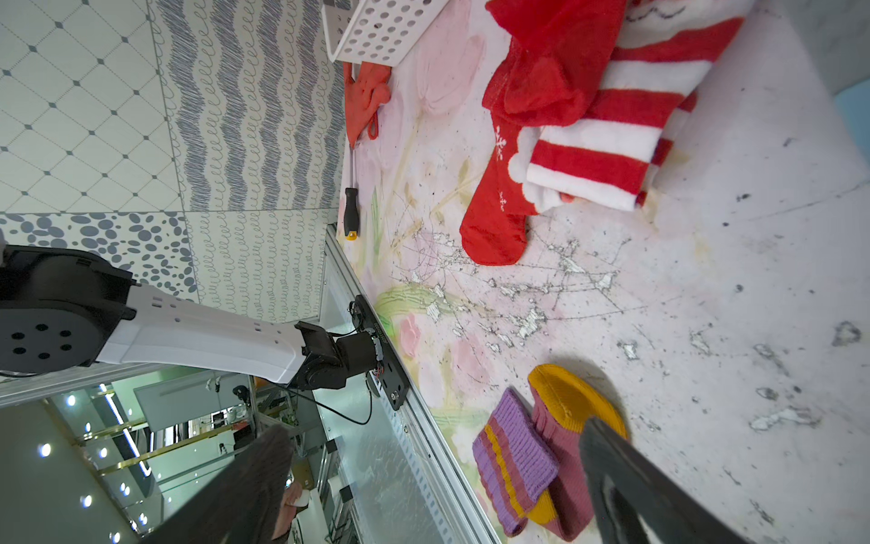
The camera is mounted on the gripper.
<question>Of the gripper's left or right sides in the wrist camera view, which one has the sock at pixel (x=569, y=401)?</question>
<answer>right</answer>
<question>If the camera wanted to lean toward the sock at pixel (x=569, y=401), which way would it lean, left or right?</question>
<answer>right</answer>
